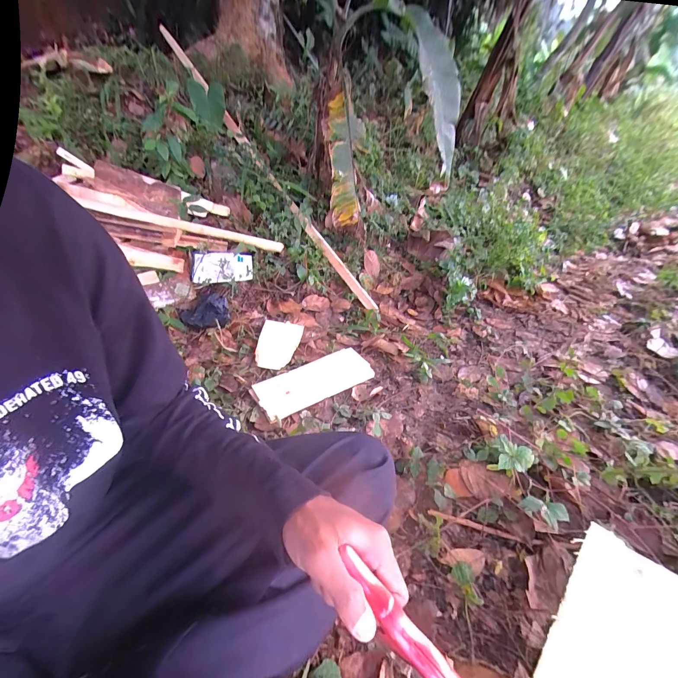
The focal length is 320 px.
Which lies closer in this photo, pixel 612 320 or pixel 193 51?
pixel 612 320

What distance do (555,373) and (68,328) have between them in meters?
1.028

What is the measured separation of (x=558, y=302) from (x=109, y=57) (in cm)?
220.3

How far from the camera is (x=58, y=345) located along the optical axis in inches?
8.77

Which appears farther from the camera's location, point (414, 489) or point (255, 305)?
point (255, 305)

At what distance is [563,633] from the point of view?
1.222ft

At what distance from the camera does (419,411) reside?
0.783 metres

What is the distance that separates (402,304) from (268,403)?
64.2cm

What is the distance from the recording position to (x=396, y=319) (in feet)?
3.606

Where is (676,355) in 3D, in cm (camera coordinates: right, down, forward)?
(95.3, 4.7, 89.6)

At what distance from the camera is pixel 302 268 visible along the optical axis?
3.698ft

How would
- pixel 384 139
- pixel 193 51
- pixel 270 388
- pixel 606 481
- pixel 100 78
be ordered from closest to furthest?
pixel 606 481
pixel 270 388
pixel 100 78
pixel 193 51
pixel 384 139

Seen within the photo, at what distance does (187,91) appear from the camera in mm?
1343

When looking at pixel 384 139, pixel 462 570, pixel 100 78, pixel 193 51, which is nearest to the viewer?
pixel 462 570

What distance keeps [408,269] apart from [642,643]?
3.754 feet

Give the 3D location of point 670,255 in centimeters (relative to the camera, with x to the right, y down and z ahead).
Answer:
(163.0, -41.0, 156.1)

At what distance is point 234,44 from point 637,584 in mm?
2510

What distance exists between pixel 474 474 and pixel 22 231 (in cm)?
71.1

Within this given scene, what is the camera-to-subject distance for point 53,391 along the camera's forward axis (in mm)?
238

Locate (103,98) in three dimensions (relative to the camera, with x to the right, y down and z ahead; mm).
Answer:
(-906, -926, 1222)

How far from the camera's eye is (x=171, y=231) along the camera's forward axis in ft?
3.206

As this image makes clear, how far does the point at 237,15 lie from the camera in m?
1.750

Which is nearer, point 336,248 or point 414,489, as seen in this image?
point 414,489
